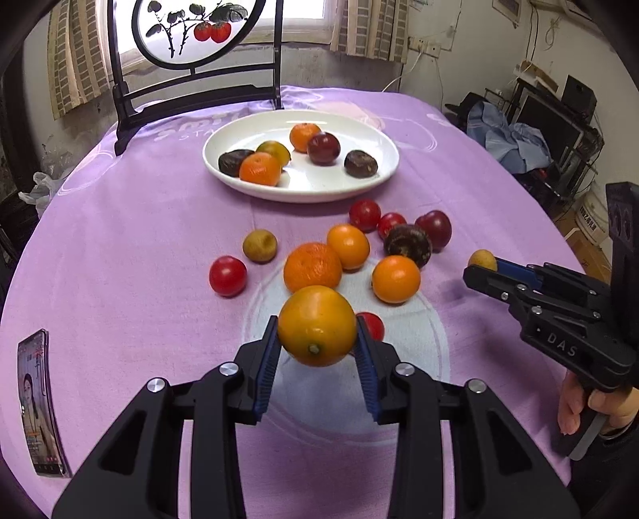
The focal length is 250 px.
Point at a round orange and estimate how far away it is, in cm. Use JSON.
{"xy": [316, 323], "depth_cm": 10.0}
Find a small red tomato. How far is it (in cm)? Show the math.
Position in the image: (227, 274)
Opposite edges: (228, 255), (228, 296)
Apparent span = 296 - 255 = 41 px
Real span ≈ 3.1 cm
Distance from the camera = focal length × real span / apparent span = 250 × 3.1 / 41 = 18.9 cm
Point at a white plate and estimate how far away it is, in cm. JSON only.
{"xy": [304, 183], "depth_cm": 27.2}
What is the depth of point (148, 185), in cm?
26.5
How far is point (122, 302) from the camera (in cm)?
16.9
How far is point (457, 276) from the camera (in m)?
0.22
